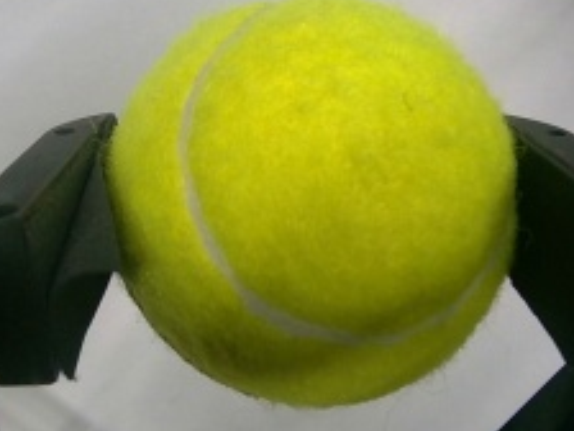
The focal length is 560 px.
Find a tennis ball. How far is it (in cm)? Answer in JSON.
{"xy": [311, 155], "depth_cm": 7.8}
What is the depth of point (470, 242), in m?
0.082
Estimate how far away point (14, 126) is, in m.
0.191
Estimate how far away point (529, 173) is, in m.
0.094
